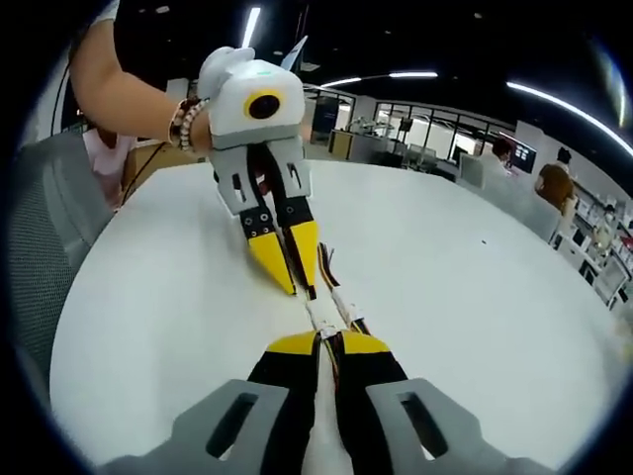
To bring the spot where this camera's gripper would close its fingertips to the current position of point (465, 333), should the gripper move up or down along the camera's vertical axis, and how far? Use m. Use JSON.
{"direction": "down", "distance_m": 0.024}

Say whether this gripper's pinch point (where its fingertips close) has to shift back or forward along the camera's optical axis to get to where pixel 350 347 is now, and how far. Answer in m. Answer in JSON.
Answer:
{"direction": "back", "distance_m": 0.038}

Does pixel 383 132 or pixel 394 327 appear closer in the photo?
pixel 394 327

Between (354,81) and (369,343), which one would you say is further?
(354,81)

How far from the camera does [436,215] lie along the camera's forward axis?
369 mm

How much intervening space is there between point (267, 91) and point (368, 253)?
0.580 ft

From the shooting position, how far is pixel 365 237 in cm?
24.5

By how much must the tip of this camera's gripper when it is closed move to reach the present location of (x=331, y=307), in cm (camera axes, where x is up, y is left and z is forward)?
(0.6, 0.5, 2.0)

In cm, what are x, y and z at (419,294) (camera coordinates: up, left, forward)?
(-4.9, -8.8, 17.2)

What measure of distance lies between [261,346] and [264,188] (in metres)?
0.135

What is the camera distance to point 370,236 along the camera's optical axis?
249mm

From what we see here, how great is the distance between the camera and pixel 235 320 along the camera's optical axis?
0.124 metres

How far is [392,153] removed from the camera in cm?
442.5

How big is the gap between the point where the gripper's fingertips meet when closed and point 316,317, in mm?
18

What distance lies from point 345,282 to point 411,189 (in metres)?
0.437

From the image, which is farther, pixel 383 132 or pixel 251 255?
pixel 383 132

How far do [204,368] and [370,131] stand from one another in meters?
5.728

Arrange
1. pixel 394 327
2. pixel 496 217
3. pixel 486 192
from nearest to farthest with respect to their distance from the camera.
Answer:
1. pixel 394 327
2. pixel 496 217
3. pixel 486 192

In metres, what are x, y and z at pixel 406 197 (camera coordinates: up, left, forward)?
(0.096, -0.188, 0.434)

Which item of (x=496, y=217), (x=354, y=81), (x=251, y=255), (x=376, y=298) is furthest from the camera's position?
(x=354, y=81)

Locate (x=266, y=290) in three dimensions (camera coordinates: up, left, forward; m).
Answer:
(-0.038, 0.043, 0.152)

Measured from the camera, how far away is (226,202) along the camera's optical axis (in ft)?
0.461

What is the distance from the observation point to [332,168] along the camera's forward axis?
0.546m

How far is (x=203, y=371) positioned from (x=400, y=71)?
5.328 metres

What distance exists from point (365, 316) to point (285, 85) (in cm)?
17.2

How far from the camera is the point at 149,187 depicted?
0.956 ft

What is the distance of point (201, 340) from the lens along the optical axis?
0.103 meters
